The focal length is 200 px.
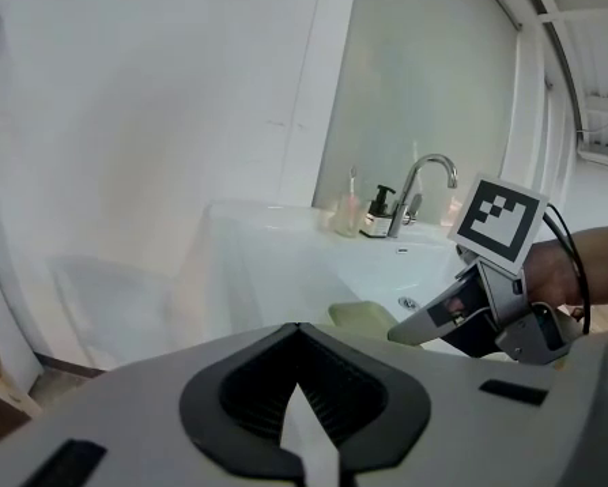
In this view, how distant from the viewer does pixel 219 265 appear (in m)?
0.27

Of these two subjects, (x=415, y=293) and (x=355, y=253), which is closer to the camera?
(x=355, y=253)

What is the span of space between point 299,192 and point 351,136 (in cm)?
30.4

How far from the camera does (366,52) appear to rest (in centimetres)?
50.8

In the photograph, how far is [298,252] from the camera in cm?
40.4

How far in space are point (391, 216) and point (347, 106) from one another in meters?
0.38

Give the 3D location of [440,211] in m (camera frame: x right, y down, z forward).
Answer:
(0.689, -0.148, 0.928)

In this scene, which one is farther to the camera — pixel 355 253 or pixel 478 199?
pixel 355 253

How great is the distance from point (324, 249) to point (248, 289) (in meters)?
0.24

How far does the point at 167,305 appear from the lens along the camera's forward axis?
507mm

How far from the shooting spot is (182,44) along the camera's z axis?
27.4 cm

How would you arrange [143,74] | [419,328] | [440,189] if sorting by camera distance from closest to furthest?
1. [419,328]
2. [143,74]
3. [440,189]

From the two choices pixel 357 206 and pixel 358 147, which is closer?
pixel 357 206

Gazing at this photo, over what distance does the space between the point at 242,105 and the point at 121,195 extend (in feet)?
1.15

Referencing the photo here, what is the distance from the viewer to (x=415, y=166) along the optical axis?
51.3 centimetres

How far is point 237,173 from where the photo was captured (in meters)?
0.44

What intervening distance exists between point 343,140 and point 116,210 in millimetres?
679

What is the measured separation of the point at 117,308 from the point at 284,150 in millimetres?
646

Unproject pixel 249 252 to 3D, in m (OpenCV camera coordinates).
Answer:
(-0.093, 0.016, 0.346)

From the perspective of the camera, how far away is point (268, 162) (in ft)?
1.48

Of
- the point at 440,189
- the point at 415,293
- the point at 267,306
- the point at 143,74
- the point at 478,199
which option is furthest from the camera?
the point at 440,189

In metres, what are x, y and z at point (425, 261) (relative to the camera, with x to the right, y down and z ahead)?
(0.401, 0.067, 0.634)

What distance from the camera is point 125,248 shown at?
419 millimetres
